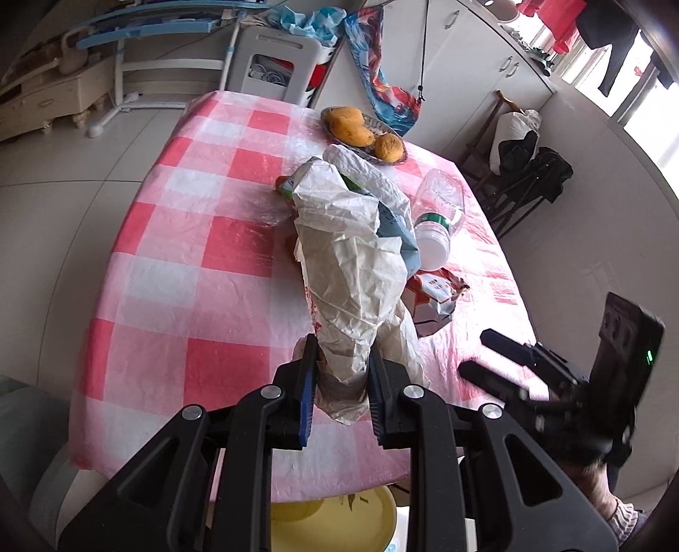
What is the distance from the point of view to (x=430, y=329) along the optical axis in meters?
0.213

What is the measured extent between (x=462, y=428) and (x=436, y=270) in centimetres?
18.3

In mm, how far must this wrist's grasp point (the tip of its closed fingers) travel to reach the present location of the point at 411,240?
86

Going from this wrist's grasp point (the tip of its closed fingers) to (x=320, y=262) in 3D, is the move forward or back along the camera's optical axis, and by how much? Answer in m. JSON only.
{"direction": "back", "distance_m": 0.049}

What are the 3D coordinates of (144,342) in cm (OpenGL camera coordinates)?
(-12.5, -4.3, -13.1)

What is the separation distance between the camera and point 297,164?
282 millimetres

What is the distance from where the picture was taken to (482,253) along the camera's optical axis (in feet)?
1.136

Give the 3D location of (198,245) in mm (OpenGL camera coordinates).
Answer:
(-109, 24, -184)

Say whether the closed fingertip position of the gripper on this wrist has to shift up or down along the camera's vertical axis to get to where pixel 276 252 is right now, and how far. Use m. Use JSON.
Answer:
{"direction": "up", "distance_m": 0.054}

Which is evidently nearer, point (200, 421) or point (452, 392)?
point (200, 421)

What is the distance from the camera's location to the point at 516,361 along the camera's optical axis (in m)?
0.184

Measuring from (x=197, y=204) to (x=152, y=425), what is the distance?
17.9 cm

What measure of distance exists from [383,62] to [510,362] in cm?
118.2

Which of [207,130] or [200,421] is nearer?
[200,421]

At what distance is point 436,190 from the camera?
0.279m

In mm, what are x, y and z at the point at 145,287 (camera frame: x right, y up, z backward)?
(-136, -8, -149)

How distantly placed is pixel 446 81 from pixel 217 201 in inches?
51.07

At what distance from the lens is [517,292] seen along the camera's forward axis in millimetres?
335

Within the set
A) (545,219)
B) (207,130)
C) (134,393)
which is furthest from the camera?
(545,219)

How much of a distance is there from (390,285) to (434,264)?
15.9 centimetres

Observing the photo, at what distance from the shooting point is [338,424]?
6.19 inches

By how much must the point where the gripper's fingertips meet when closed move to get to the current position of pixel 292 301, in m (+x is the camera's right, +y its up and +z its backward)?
(-0.034, 0.015, -0.064)

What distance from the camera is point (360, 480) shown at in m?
0.138

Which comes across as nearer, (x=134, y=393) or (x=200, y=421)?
(x=200, y=421)

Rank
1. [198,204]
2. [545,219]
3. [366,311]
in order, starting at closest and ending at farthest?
[366,311] → [198,204] → [545,219]

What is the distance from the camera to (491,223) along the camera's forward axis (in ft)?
4.070

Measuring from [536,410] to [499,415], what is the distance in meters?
0.098
